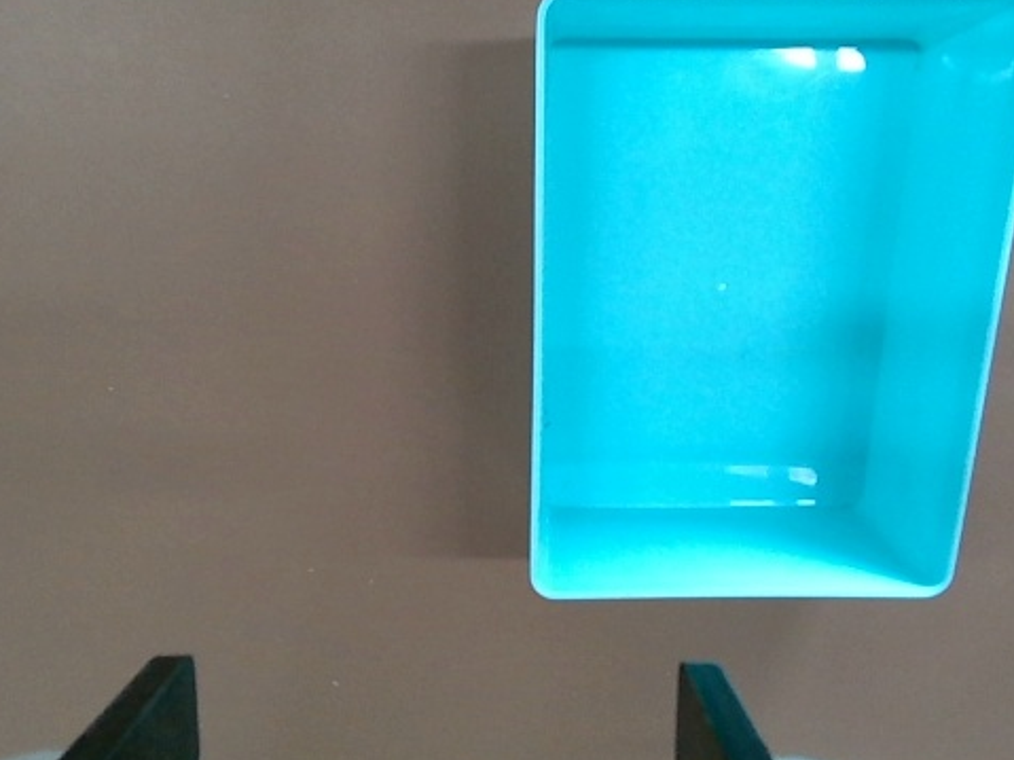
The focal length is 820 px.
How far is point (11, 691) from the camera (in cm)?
60.6
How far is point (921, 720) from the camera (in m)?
0.612
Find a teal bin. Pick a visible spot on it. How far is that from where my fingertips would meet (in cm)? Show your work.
Where the fingertips would meet: at (444, 680), depth ≈ 16.4 cm
Teal bin: at (777, 168), depth ≈ 50.1 cm
Ahead = object depth - fingertip depth = 50.1 - 16.4 = 33.7 cm
Right of the fingertips ≈ 18.2 cm
Down from the fingertips ≈ -19.1 cm
Straight-line distance = √(ahead² + right² + down²) = √(33.7² + 18.2² + (-19.1)²) = 42.8 cm
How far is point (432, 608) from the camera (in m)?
0.585
